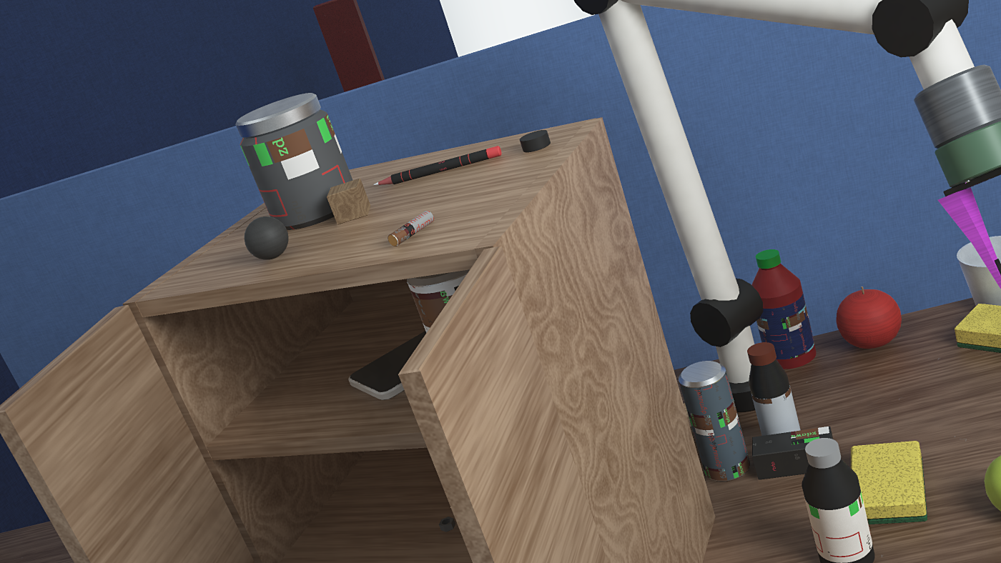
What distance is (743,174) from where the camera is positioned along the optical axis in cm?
165.6

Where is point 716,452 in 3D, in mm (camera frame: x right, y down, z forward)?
(242, 192, 1150)

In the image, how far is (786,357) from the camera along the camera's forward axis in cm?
134.1

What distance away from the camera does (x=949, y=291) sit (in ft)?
5.614

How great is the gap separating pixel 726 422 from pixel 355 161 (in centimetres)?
82.0

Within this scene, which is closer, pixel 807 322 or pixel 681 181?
pixel 681 181

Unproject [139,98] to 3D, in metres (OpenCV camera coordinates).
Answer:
(-1.456, -0.740, 4.144)

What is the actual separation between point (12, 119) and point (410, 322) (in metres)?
3.121

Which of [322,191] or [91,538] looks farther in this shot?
[322,191]

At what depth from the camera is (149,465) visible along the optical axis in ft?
2.822

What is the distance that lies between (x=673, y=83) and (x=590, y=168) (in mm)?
751

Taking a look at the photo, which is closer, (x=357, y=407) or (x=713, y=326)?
(x=357, y=407)

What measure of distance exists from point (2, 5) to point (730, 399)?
3408 millimetres

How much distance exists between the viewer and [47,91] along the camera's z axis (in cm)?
377.1

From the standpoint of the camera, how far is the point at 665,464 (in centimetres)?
99.1

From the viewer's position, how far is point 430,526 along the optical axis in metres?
0.972

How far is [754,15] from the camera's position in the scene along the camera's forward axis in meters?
1.055
